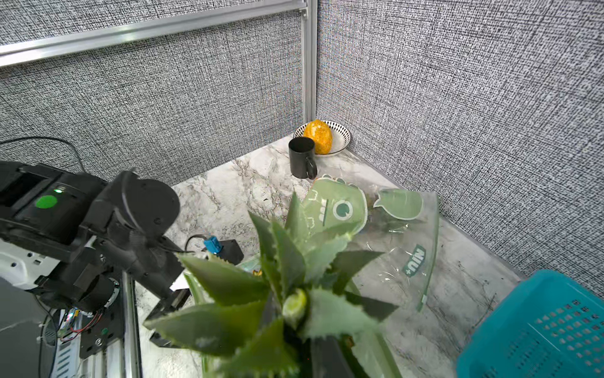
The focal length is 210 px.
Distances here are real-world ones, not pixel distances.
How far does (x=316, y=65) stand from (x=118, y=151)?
71.6 cm

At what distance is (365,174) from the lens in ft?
2.27

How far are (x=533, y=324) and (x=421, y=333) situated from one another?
195 millimetres

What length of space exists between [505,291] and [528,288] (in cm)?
12.5

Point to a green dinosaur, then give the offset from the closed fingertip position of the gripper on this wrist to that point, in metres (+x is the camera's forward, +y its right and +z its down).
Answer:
(335, 213), offset (0.384, 0.093, 0.012)

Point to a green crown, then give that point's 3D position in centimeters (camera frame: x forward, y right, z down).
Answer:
(288, 294), at (8.1, -0.3, 4.0)

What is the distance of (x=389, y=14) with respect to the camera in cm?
51.4

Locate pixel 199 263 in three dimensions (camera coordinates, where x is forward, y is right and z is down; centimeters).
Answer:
(8.9, -4.0, 3.1)

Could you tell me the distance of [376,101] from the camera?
64.5 centimetres

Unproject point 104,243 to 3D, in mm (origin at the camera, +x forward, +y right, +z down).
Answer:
(254, -229, 68)

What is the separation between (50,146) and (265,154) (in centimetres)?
57.0

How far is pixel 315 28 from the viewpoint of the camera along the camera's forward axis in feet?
2.38

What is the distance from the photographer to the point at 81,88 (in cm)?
51.2

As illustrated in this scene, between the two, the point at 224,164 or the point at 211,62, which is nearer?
the point at 211,62

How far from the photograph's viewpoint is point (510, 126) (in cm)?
40.4

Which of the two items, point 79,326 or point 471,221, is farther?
point 471,221

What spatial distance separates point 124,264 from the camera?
26.1 cm

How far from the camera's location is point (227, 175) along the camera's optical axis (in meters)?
0.73
